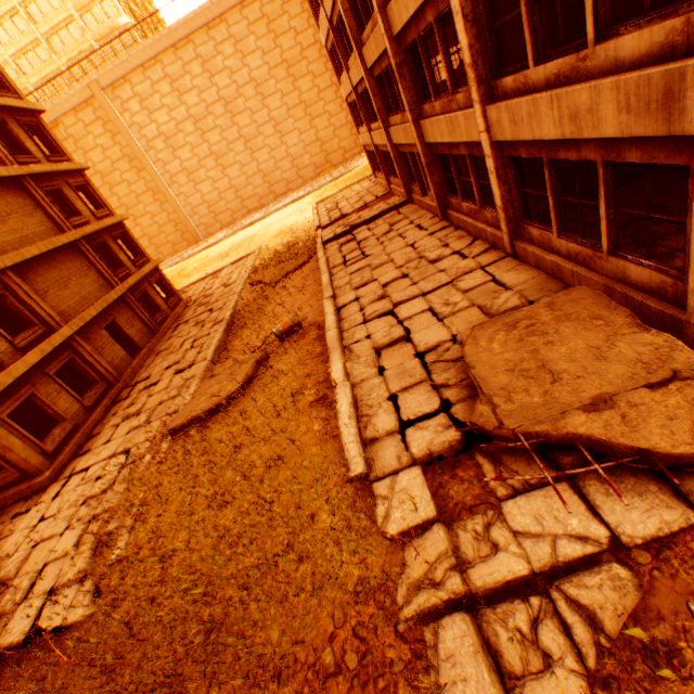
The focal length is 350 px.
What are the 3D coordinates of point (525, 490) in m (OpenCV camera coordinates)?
(2.28, 1.84, 4.43)

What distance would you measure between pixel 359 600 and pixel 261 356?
7.52 m

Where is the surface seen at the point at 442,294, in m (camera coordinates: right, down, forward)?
(2.49, -1.36, 9.00)

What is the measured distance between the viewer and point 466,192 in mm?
13625

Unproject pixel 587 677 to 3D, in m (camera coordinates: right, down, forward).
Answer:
(2.23, 3.07, 3.23)

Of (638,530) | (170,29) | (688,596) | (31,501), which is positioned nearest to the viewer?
(688,596)

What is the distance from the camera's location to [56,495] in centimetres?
1059

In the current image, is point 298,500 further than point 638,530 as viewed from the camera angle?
Yes

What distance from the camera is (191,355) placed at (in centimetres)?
1535

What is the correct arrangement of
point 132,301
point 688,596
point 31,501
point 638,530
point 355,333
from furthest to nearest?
point 132,301 > point 31,501 > point 355,333 > point 638,530 > point 688,596

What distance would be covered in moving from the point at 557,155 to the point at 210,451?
28.5 feet

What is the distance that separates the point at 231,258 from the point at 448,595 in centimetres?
3111

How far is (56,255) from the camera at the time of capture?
51.9 feet

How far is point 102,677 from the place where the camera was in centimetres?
558

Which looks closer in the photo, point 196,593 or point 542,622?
point 542,622

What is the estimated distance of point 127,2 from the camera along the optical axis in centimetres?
4412

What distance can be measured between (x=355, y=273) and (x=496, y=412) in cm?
921

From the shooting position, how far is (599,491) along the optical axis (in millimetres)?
4020

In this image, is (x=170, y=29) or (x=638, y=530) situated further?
(x=170, y=29)

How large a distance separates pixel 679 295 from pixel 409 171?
46.8ft

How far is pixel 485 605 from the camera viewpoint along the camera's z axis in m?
3.64

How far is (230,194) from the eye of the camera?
43.5 meters

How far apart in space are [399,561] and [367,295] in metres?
7.67
